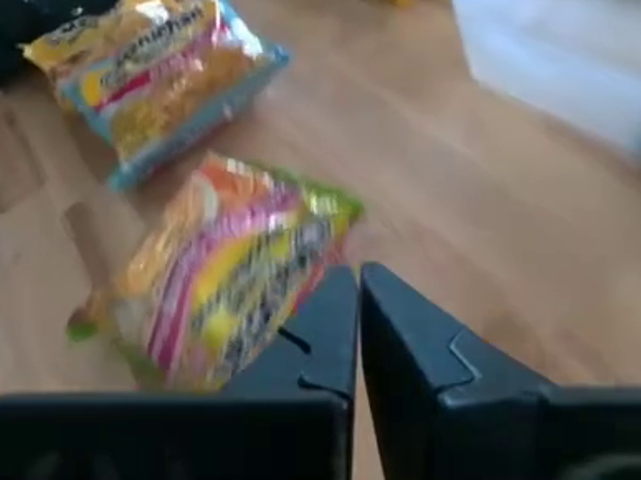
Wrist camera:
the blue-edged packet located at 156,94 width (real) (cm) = 12.8
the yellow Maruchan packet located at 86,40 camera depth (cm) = 45.1
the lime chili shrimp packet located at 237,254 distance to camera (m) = 0.276
